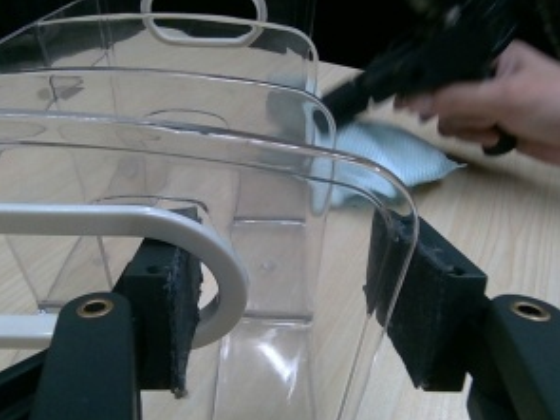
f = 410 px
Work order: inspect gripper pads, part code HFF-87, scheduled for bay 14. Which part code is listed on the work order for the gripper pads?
HFF-87
How long would a straight line from the spot at pixel (10, 251) to the cloth @ (397, 152) be, in centimetres? No need to be exact.
Roughly 28 cm.
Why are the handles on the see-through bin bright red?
They aren't red; they're white or light grey.
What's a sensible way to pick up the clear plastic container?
Grip it gently by a handle and lift it slowly so the thin plastic doesn't crack.
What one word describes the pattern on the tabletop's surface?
Woodgrain
